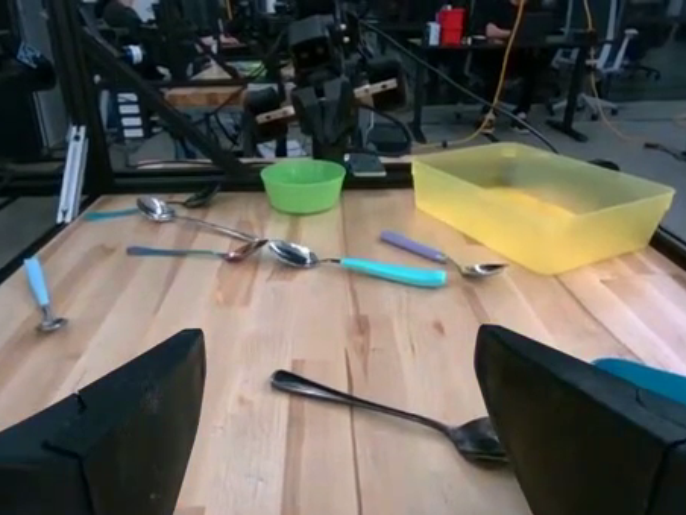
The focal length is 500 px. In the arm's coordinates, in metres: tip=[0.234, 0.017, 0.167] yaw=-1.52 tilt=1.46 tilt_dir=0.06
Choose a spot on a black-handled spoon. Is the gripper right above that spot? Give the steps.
Black-handled spoon: at (392, 413)
Where the gripper would land: below the image
Offset right in the image ≈ 0.036 m
Offset up in the image ≈ 0.172 m
Image right, in the arm's axes = (cos(yaw), sin(yaw)) = (cos(-1.52), sin(-1.52)) = (0.051, -0.999)
Image up, in the arm's axes = (-sin(yaw), cos(yaw)) = (0.999, 0.051)
Move = offset right × image right + offset up × image up = 0.036 × (0.051, -0.999) + 0.172 × (0.999, 0.051) = (0.174, -0.027) m
Target = tip + move = (0.234, 0.017) + (0.174, -0.027) = (0.408, -0.010) m
Distance to move = √(0.174² + (-0.027)²) = 0.176 m
Lined up (within 0.02 m)? 0.176 ≥ 0.02, so no
